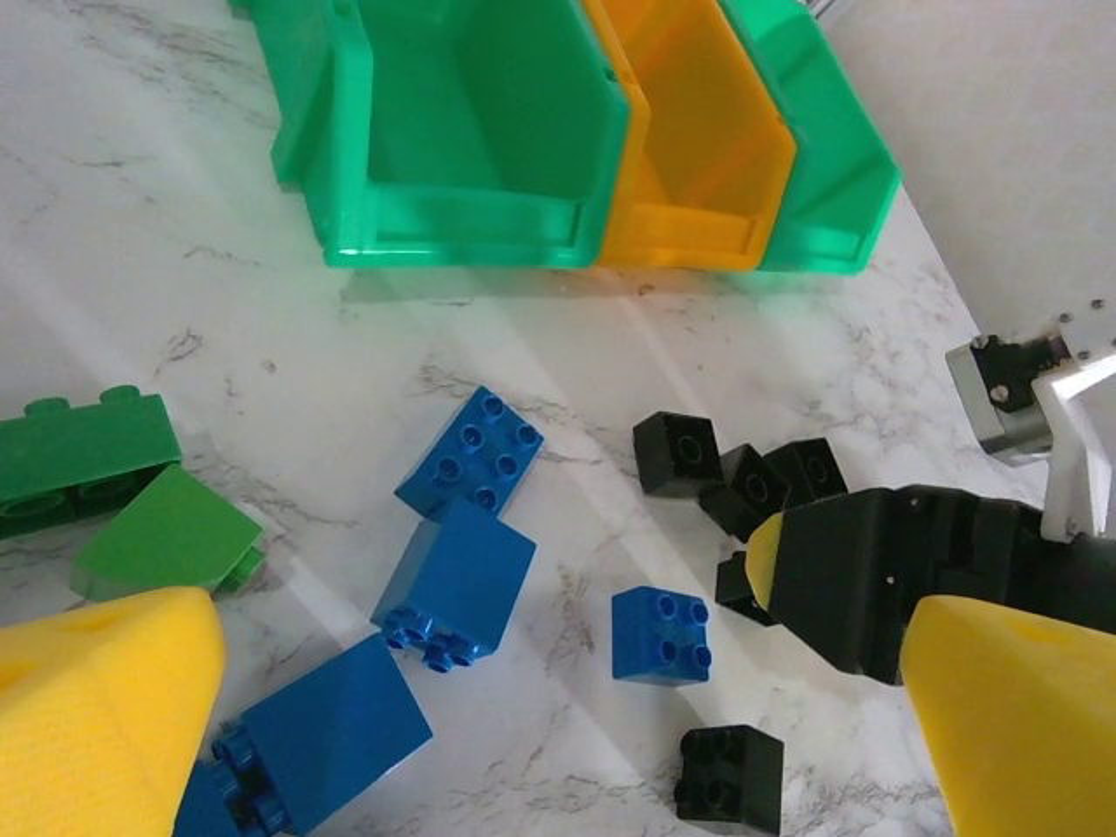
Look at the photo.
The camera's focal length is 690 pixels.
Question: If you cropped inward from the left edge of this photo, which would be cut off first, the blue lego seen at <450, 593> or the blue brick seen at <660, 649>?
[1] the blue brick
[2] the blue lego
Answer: 2

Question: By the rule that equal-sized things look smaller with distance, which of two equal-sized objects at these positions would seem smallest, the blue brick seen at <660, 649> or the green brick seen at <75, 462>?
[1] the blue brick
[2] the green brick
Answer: 1

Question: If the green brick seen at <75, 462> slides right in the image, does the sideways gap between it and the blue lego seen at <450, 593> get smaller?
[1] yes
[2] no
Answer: 1

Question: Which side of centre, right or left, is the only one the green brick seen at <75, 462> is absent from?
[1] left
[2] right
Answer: 2

